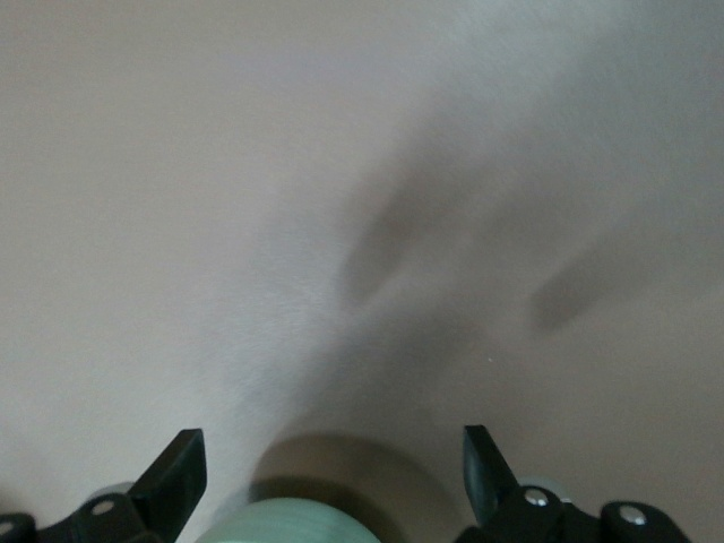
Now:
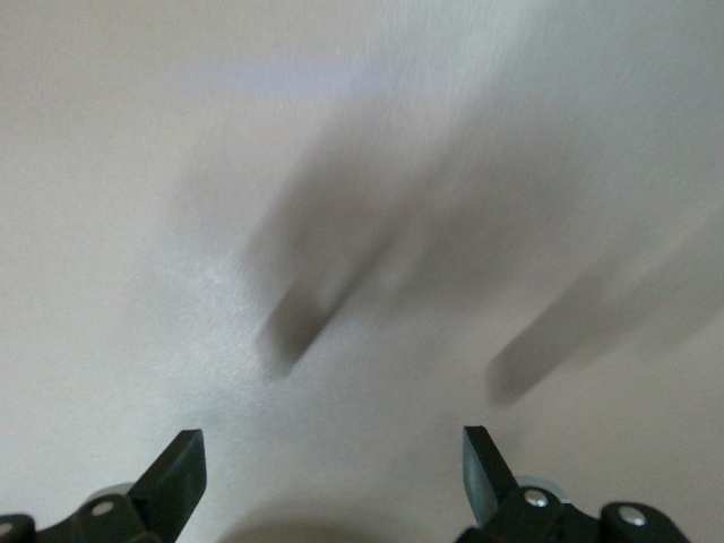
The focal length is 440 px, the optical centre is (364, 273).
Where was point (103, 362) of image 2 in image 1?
[188, 260]
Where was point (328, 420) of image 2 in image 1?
[377, 317]
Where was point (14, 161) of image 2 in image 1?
[139, 80]
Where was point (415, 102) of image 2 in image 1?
[469, 25]
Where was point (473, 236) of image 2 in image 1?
[512, 143]
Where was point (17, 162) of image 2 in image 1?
[141, 81]
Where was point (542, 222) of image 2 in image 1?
[572, 129]
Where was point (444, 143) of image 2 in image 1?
[491, 60]
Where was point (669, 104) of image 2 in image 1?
[686, 21]
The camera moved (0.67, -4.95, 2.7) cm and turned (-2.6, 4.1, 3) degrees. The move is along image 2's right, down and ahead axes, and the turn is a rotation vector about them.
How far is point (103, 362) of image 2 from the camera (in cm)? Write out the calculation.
Match in image 1: (188, 260)
Lens distortion: small
With the camera's turn undone = (188, 260) rotated by (2.6, -4.1, -3) degrees = (149, 250)
Parallax in y = 250 - 362 = -112 px
Pixels from centre = 250 - 273 = -23 px
Depth = (focal length * move down - pixels from centre * move ahead) / parallax = (440 * (-4.95) - (-23) * 2.7) / (-112) = (-2178 - (-62.1)) / (-112) = -2115.9 / (-112) = 18.9 cm
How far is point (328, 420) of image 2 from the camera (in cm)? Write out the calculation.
Match in image 1: (377, 317)
Lens distortion: small
With the camera's turn undone = (377, 317) rotated by (2.6, -4.1, -3) degrees = (347, 297)
Parallax in y = 297 - 420 = -123 px
Pixels from centre = 297 - 273 = 24 px
Depth = (focal length * move down - pixels from centre * move ahead) / parallax = (440 * (-4.95) - 24 * 2.7) / (-123) = (-2178 - 64.8) / (-123) = -2242.8 / (-123) = 18.2 cm
